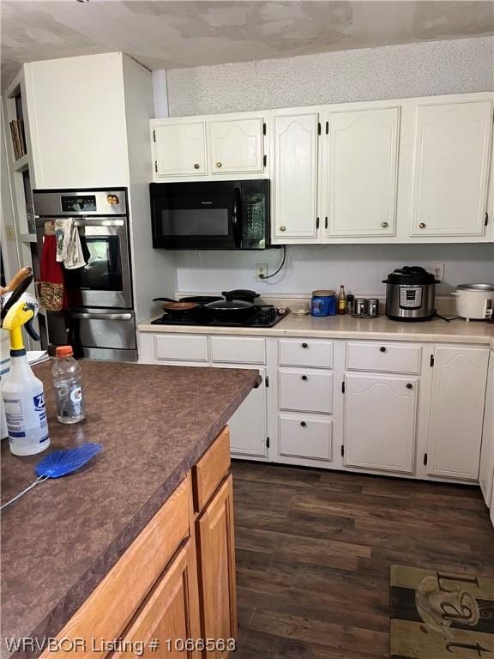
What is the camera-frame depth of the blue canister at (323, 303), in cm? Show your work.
Edge pixels: (323, 290), (323, 317)
Physical span across the view ~ 17.0 cm
Apparent span = 317 - 290 = 27 px
Focal length ~ 490 px
Depth = focal length * physical span / apparent span = 490 * 17.0 / 27 = 308.5 cm
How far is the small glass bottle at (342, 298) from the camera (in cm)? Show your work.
Edge pixels: (342, 284), (342, 315)
Physical span across the view ~ 19.7 cm
Apparent span = 315 - 284 = 31 px
Depth = focal length * physical span / apparent span = 490 * 19.7 / 31 = 311.4 cm
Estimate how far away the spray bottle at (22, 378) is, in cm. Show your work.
Edge pixels: (14, 303), (30, 456)
Physical span across the view ~ 33.6 cm
Apparent span = sqrt((30 - 14)**2 + (456 - 303)**2) = 154 px
Depth = focal length * physical span / apparent span = 490 * 33.6 / 154 = 106.9 cm
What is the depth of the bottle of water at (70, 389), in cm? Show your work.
Edge pixels: (64, 345), (72, 424)
Physical span across the view ~ 20.9 cm
Apparent span = sqrt((72 - 64)**2 + (424 - 345)**2) = 79 px
Depth = focal length * physical span / apparent span = 490 * 20.9 / 79 = 129.6 cm
